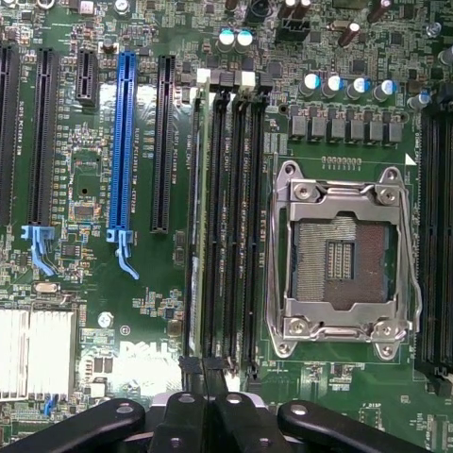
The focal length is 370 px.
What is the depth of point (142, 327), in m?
0.192
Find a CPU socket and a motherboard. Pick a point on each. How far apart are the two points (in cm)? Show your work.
CPU socket: at (343, 283), depth ≈ 19.5 cm
Motherboard: at (148, 183), depth ≈ 19.5 cm
Offset across the image ≈ 11.5 cm
Depth offset = 19.5 − 19.5 = 0.0 cm
Distance = √(offset across the image² + depth offset²) = √(11.5² + 0.0²) = 11.5 cm
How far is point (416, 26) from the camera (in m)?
0.204
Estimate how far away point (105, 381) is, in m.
0.191
